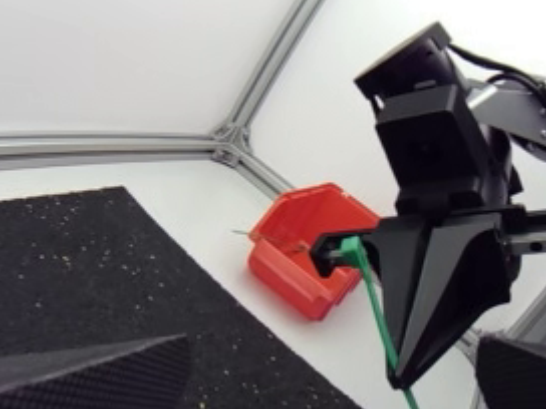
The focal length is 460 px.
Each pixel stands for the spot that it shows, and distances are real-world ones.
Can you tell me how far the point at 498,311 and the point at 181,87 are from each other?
0.719 meters

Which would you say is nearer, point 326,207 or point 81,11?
point 81,11

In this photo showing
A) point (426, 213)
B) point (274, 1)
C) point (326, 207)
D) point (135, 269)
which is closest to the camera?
point (426, 213)

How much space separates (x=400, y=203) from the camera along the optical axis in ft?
0.772

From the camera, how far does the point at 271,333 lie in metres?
0.535

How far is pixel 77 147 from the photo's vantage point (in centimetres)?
64.3

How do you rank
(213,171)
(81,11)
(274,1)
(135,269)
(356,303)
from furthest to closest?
(213,171)
(274,1)
(356,303)
(81,11)
(135,269)

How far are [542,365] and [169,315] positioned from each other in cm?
44.1

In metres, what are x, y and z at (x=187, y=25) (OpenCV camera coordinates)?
(-0.149, -0.301, 0.717)

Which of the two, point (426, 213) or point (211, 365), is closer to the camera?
point (426, 213)

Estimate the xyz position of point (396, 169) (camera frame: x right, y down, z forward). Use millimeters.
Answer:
(65, -19, 236)

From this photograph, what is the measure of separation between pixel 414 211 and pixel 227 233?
20.23 inches

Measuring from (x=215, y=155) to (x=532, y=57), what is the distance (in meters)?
0.655

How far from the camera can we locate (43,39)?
529 millimetres

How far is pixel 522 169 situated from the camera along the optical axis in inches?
28.11

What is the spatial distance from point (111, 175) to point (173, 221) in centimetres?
13.2

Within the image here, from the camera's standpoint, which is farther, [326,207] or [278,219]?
[326,207]

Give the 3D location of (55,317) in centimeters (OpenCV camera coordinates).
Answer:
(-20.7, 10.2, 38.4)

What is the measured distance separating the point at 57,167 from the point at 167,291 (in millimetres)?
280

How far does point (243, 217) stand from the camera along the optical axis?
2.615 feet

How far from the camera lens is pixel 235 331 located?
504 mm

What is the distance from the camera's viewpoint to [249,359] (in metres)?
0.475

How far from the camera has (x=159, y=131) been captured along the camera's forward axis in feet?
2.743
